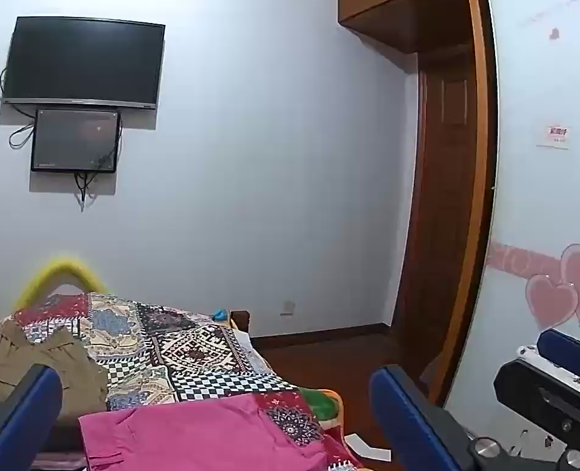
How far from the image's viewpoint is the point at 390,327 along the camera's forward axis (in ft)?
8.571

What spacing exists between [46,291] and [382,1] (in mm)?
2327

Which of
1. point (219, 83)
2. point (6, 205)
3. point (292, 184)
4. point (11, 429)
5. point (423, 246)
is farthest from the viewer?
point (423, 246)

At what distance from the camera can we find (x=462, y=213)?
2110 millimetres

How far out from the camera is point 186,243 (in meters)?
1.834

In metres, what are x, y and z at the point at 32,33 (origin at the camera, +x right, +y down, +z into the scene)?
(-1.092, -0.960, 1.197)

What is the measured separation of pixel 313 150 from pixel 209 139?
2.057 ft

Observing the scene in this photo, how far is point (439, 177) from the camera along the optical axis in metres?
2.276

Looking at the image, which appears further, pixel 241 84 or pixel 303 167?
pixel 303 167

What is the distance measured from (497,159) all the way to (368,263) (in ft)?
4.355

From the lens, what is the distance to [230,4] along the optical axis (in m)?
1.731

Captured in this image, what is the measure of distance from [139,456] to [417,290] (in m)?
2.258

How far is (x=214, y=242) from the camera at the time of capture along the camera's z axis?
191.2 cm

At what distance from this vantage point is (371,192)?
2.409 metres

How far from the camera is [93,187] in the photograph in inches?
60.71

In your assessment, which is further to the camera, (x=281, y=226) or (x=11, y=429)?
(x=281, y=226)

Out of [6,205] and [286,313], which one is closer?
[6,205]

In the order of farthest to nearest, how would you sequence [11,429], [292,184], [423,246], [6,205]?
[423,246] → [292,184] → [6,205] → [11,429]

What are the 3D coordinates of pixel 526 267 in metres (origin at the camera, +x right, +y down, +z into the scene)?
(0.900, 0.098, 1.192)

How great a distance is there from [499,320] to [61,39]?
218.5cm

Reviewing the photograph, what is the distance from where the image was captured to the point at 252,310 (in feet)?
6.899

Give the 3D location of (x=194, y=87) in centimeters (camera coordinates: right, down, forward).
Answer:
(-44.7, -74.8, 171.9)

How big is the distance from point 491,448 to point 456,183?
2.335 meters
